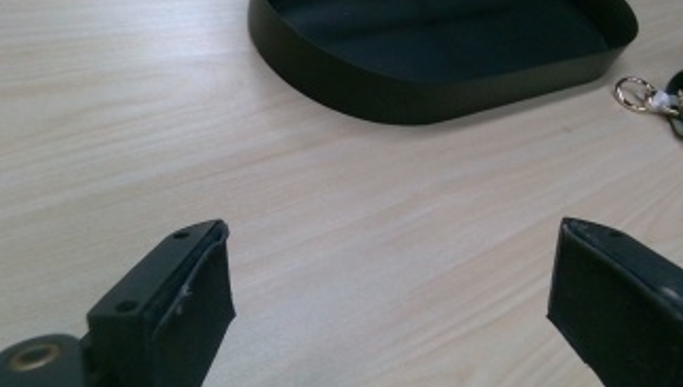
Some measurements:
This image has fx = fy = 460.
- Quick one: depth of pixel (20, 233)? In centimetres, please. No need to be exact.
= 16
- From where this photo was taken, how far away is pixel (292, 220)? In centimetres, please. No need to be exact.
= 19
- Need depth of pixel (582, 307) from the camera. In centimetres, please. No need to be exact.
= 9
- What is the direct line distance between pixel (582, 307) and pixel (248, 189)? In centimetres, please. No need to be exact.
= 14
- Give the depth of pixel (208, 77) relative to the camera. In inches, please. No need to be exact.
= 9
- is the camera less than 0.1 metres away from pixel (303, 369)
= no
